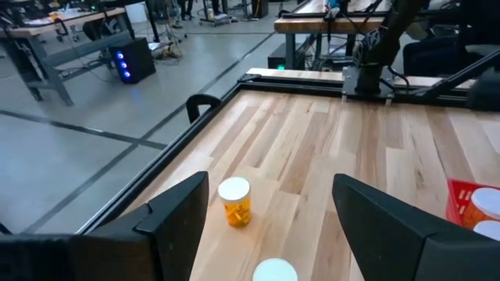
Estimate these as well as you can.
(1) How far across, left or right, is the white cap at pixel (275, 269) from the jaws in centimetres?
Solution: Right: 1.4 centimetres
(2) left or right of the gripper, the basket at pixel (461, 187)?
A) right B) left
Solution: A) right
(3) Please report the left/right offset of the translucent orange pill bottle at pixel (233, 190) from the gripper.
A) left: 3.7 centimetres B) right: 3.7 centimetres
Solution: A) left: 3.7 centimetres
(4) Along the approach axis only, how far from the fingertips to the white cap at pixel (275, 269)?
A) 21.5 centimetres B) 10.1 centimetres
Solution: B) 10.1 centimetres
(5) Vertically, in the tool's frame, how far is it from the tool tip's line to the basket?
A) down: 11.8 centimetres B) up: 11.8 centimetres
Solution: A) down: 11.8 centimetres
